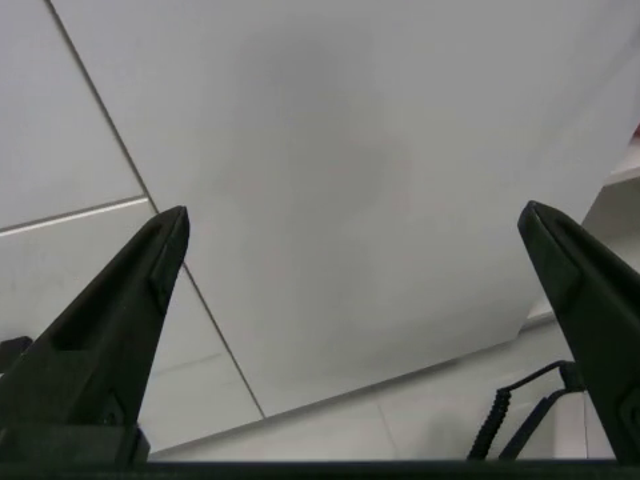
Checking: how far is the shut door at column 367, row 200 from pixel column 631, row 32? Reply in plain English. From the shut door at column 367, row 200 to pixel column 631, row 32 it is 19.9 cm.
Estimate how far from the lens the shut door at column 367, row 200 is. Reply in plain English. The depth of the shut door at column 367, row 200 is 31.9 cm.
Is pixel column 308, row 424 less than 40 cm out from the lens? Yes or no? No
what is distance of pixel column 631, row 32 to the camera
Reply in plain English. The distance between the lens and pixel column 631, row 32 is 27.9 cm.
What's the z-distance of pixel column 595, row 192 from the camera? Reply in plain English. The camera is separated from pixel column 595, row 192 by 41.9 cm.
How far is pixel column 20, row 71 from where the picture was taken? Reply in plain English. The distance from the camera to pixel column 20, row 71 comes out to 20.1 cm.
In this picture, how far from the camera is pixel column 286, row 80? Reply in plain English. Relative to the camera, pixel column 286, row 80 sits at a depth of 23.5 cm.
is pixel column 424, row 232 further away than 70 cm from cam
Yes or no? No
